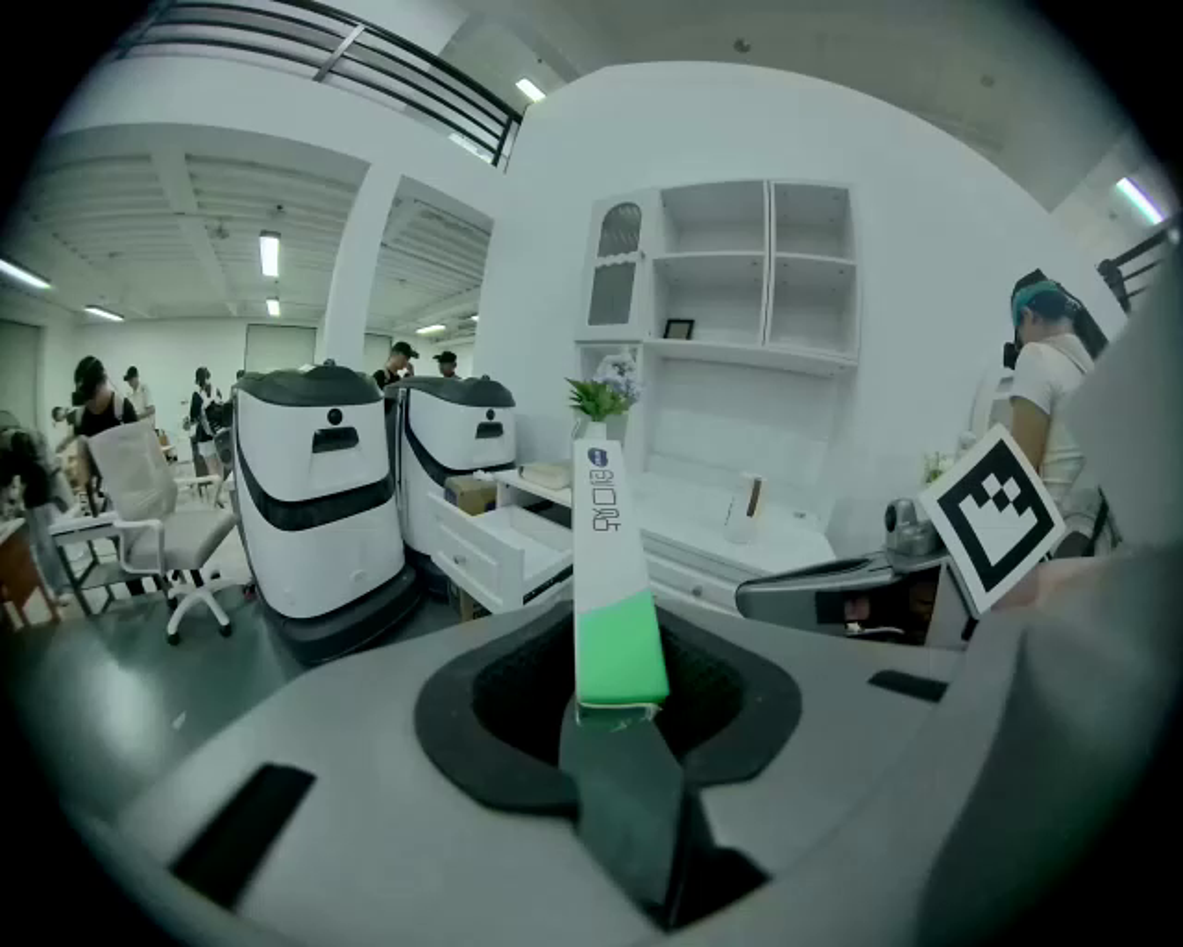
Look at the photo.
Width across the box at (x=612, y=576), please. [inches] 1.1 in
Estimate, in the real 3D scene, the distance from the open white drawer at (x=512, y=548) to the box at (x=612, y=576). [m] 0.461 m
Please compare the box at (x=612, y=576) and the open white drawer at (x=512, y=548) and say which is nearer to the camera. the box
